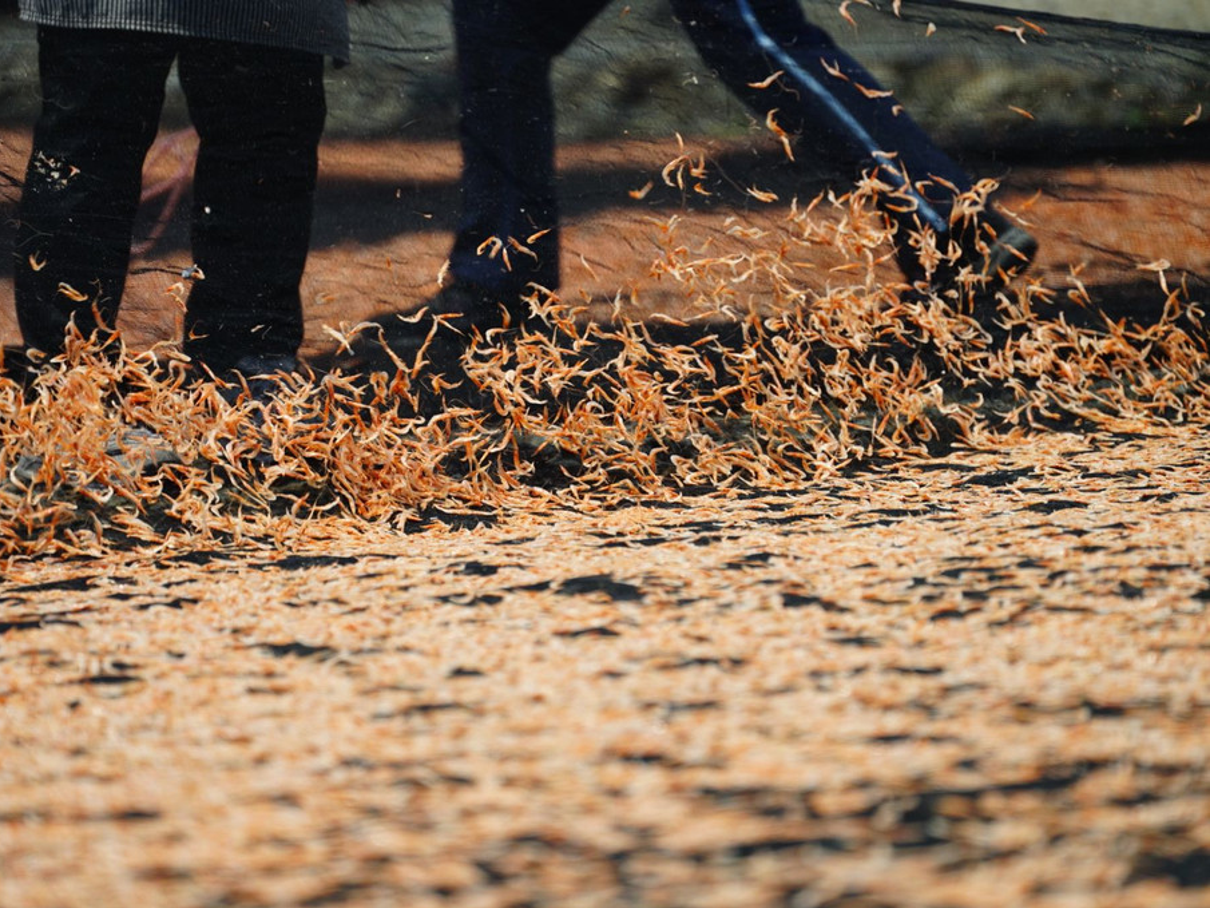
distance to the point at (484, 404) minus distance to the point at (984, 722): 93 centimeters.
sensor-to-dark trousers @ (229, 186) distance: 212 centimeters.
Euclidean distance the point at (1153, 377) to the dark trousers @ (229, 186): 151 centimeters.
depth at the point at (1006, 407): 224 centimeters.
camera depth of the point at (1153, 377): 227 centimeters.
